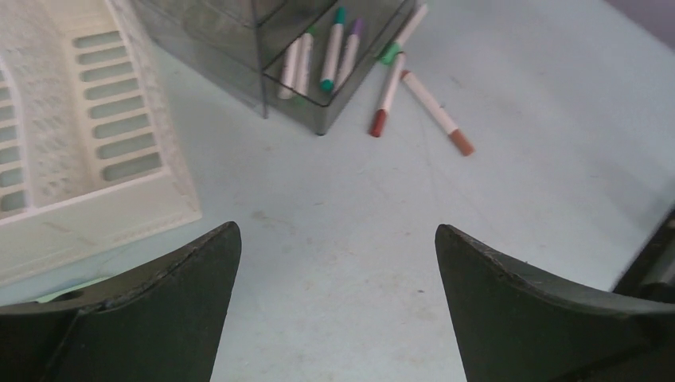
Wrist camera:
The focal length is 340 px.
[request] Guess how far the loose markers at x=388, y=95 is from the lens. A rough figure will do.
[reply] Close to 38 cm.
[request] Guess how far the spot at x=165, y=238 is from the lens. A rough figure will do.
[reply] Close to 30 cm.
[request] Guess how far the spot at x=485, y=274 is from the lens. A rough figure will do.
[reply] Close to 10 cm.
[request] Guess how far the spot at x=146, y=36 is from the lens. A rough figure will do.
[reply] Close to 37 cm.
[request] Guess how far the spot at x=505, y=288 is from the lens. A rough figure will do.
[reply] Close to 9 cm.
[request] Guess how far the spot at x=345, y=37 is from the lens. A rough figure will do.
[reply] Close to 41 cm.
